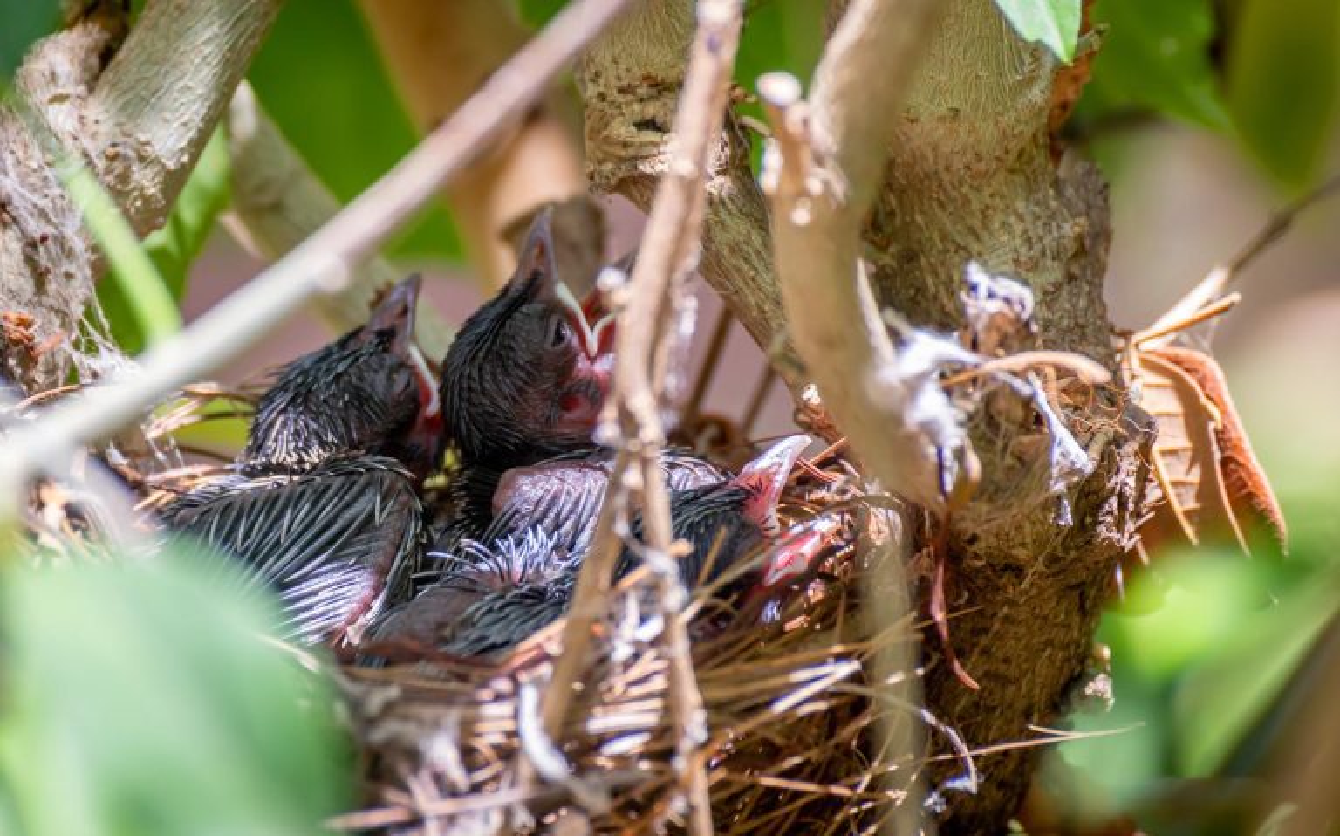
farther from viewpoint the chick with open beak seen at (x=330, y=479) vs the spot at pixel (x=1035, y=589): chick with open beak seen at (x=330, y=479)
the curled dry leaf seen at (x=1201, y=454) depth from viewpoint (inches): 12.7
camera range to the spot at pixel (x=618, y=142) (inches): 12.0
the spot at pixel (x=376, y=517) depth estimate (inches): 13.2
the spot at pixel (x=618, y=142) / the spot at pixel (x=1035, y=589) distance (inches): 3.4
